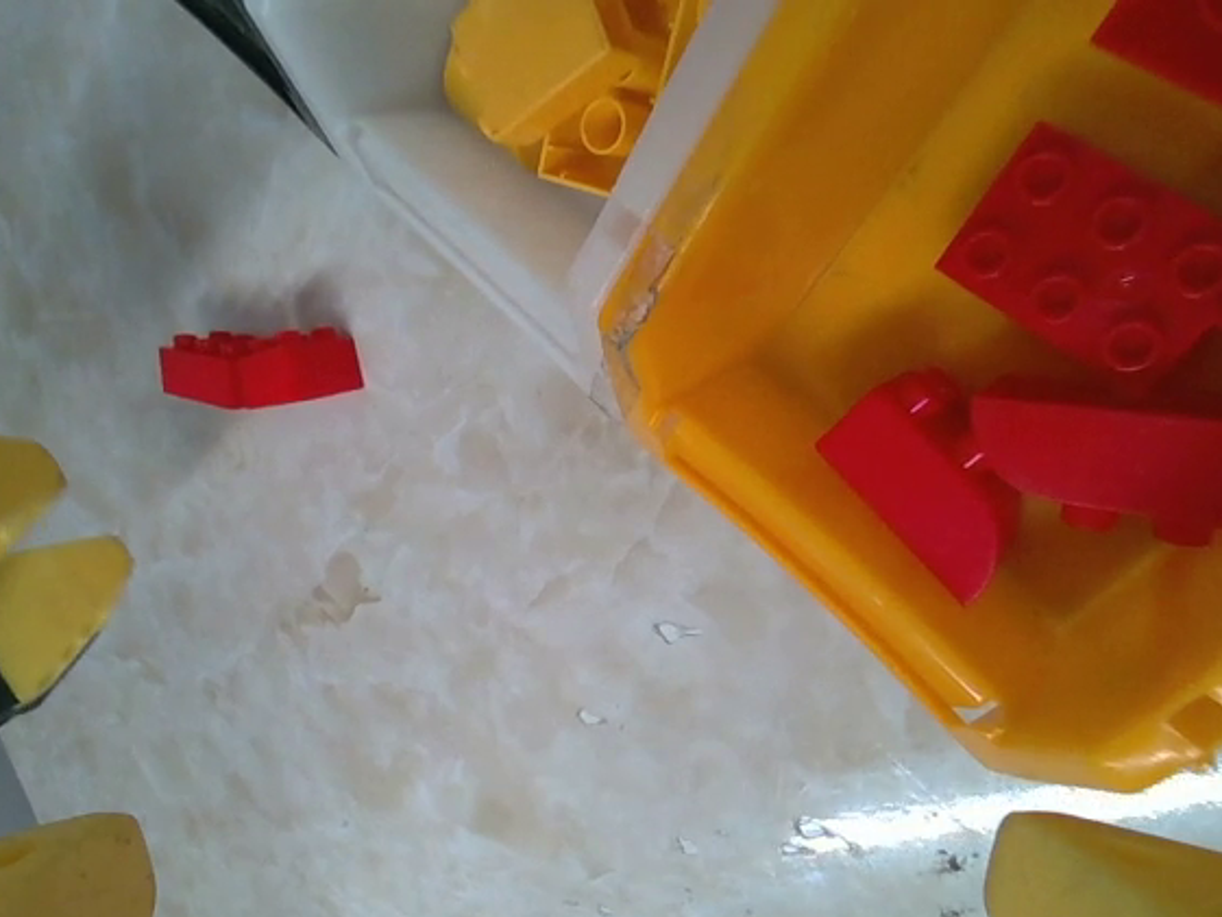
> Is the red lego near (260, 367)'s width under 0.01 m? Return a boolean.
False
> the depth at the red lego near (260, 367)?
The red lego near (260, 367) sits about 12.2 in away.
